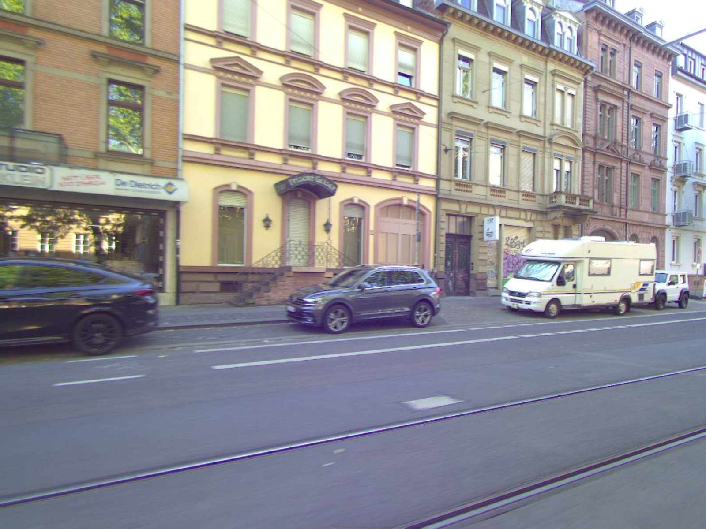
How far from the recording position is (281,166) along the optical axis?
16.5 meters

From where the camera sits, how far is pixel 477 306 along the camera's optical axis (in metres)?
16.1

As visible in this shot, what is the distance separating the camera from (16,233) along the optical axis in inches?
689

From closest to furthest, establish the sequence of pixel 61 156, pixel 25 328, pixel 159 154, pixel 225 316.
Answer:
pixel 25 328, pixel 225 316, pixel 61 156, pixel 159 154

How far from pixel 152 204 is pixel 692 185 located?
37219mm

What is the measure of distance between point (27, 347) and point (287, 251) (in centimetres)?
940

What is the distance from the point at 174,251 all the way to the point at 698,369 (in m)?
14.1

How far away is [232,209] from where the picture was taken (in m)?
16.4

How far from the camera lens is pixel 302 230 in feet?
56.7

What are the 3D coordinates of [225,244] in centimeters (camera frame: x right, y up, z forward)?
(-467, 71, 1636)

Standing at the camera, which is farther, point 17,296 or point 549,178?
point 549,178

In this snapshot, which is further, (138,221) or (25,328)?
(138,221)

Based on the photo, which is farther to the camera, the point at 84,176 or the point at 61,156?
the point at 61,156

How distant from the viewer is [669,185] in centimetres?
3044

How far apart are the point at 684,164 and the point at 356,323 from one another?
101ft

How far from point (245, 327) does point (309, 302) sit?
5.95 feet

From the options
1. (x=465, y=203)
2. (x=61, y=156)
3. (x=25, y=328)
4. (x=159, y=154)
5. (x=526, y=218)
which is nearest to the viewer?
(x=25, y=328)

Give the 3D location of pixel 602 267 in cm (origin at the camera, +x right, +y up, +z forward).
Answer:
(955, -13, 1606)

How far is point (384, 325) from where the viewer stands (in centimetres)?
1189

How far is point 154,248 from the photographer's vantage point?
14.8m

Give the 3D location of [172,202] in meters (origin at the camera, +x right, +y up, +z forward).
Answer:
(-5.81, 1.92, 14.44)

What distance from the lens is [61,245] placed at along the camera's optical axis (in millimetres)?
16245

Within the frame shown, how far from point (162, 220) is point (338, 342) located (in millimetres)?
8627
